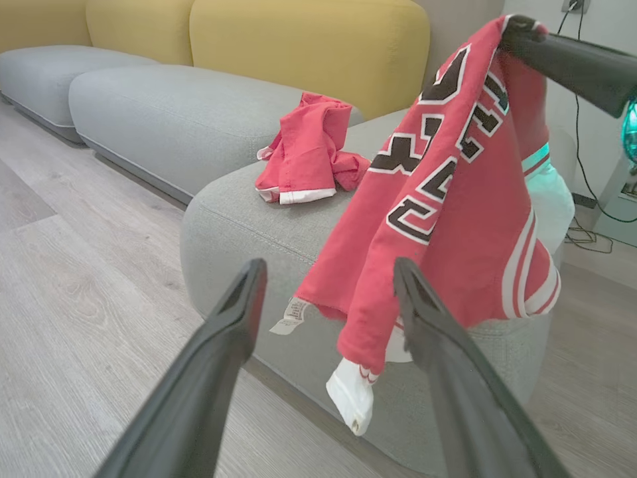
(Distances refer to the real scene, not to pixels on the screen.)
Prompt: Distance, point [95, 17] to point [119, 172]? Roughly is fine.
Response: 161 cm

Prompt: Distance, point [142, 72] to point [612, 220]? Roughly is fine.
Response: 195 cm

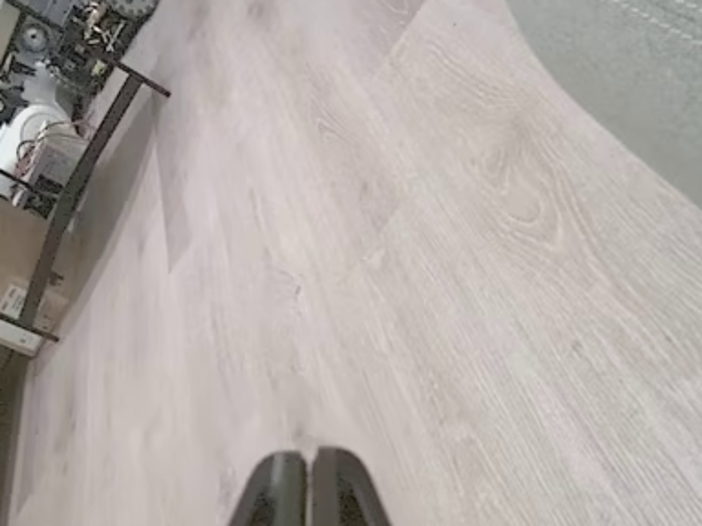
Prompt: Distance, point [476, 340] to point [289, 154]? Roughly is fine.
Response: 72 cm

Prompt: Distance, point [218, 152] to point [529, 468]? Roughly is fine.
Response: 127 cm

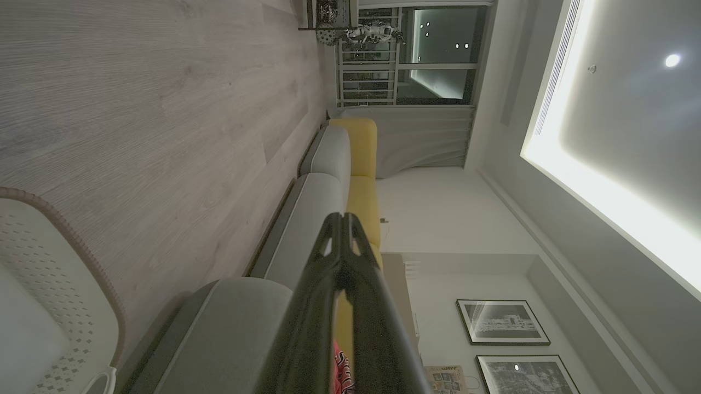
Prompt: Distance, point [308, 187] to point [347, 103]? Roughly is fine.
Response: 270 cm

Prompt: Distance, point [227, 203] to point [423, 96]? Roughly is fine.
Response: 388 cm

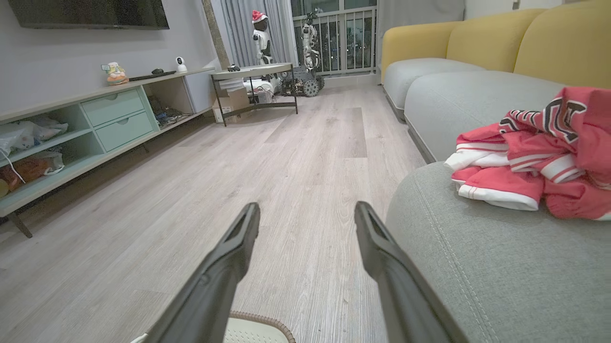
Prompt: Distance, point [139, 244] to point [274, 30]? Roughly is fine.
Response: 349 cm

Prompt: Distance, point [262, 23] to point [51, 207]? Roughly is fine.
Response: 289 cm

